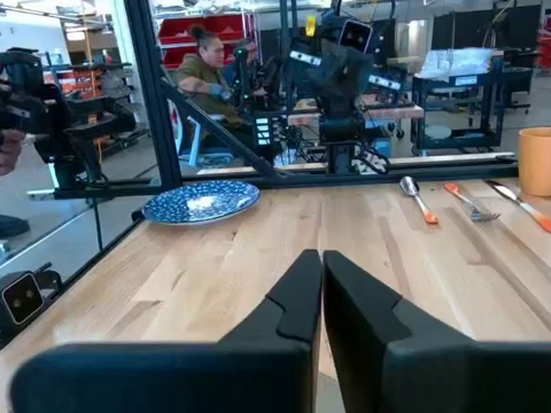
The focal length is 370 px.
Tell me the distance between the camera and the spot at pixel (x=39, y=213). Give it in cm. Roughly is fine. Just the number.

270

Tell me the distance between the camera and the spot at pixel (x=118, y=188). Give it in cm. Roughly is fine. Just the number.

83

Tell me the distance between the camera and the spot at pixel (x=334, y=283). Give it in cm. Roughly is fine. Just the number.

9

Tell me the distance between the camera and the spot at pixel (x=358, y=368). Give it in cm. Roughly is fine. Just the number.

7

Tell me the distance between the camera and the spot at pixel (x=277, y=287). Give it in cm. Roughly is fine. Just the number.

8

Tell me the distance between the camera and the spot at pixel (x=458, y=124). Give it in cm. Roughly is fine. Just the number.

373

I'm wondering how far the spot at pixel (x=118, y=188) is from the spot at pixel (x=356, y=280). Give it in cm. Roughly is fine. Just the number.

83

